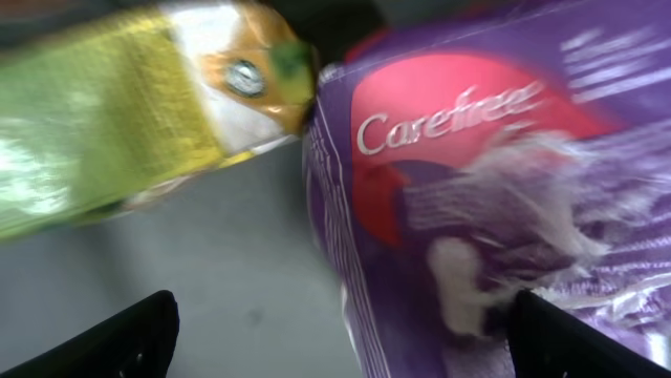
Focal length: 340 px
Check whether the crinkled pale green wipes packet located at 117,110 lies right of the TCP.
Nope
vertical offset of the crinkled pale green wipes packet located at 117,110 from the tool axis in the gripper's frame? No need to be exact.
Offset is 5 cm up.
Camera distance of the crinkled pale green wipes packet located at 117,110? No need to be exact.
Roughly 8 cm.
